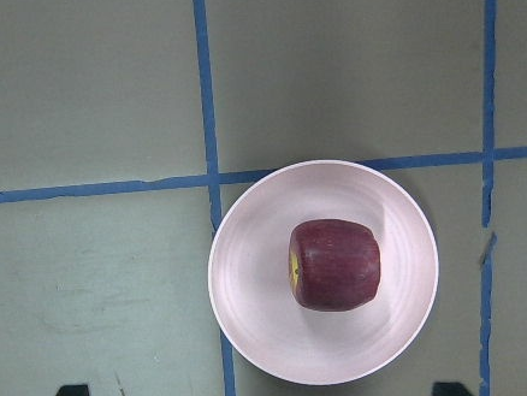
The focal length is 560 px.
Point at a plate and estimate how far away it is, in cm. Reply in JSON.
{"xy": [301, 346], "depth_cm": 51.6}
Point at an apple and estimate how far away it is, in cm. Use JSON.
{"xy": [333, 253], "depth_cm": 42.7}
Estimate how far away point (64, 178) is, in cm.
49.7
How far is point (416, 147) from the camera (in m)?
0.489
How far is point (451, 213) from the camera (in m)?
0.500
